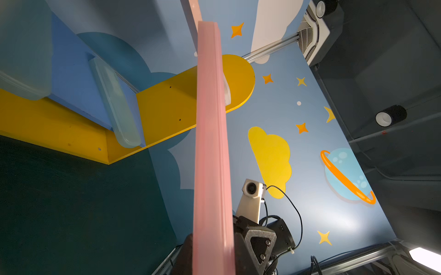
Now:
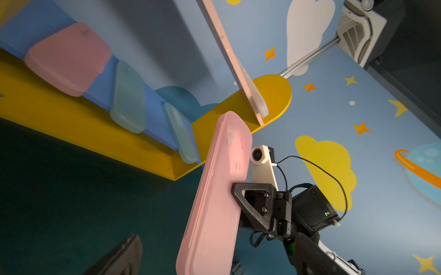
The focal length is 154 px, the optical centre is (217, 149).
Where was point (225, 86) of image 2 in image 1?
[183, 54]
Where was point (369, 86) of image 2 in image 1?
[314, 90]
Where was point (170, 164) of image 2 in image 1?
[102, 143]
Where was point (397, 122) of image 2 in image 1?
[326, 126]
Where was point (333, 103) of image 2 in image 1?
[285, 100]
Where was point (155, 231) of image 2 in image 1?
[74, 234]
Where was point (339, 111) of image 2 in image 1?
[288, 108]
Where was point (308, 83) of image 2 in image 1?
[267, 75]
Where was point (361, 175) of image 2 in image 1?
[295, 167]
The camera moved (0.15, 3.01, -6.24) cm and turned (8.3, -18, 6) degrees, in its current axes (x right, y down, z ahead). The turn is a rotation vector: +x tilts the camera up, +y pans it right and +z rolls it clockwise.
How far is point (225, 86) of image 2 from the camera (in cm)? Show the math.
Same point in image 1: (183, 54)
Lens distortion: small, but non-square pixels can throw off triangulation
Depth ≈ 80.7 cm
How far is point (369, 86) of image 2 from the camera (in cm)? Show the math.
Same point in image 1: (314, 90)
Lens distortion: small
Without the rotation = (314, 90) rotated by (-8.3, 18, -6) degrees = (384, 86)
Shift in x = 384 − 369 = 15 px
Pixels from centre = 384 − 217 = 167 px
Depth = (focal length × move right − pixels from centre × move ahead) / shift = (154 × 0.15 − 167 × (-6.24)) / 15 = (23.1 − (-1042.08)) / 15 = 1065.18 / 15 = 71.0 cm
